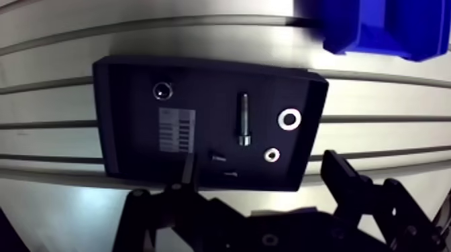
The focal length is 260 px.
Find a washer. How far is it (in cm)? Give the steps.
Location: (290, 111)
Edges: (289, 108), (289, 130)
Apparent span = 130 − 108 = 22 px
Real span ≈ 2.2 cm
Depth = focal length × real span / apparent span = 260 × 2.2 / 22 = 26.0 cm
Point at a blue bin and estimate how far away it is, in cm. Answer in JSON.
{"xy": [390, 27], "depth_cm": 20.3}
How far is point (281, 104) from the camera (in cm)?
24.6
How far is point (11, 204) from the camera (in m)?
0.318
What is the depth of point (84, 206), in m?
0.306
